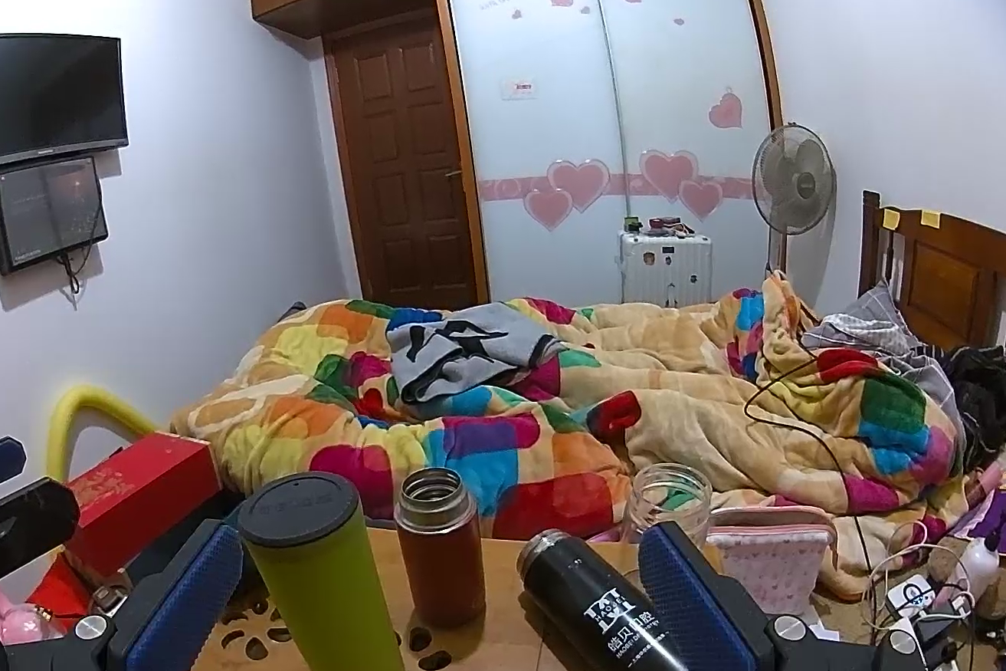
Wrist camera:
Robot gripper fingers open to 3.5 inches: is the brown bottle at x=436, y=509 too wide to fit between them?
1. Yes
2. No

2

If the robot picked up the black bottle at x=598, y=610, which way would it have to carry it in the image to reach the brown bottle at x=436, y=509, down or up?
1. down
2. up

2

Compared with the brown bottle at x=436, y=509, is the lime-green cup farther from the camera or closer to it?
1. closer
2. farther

1

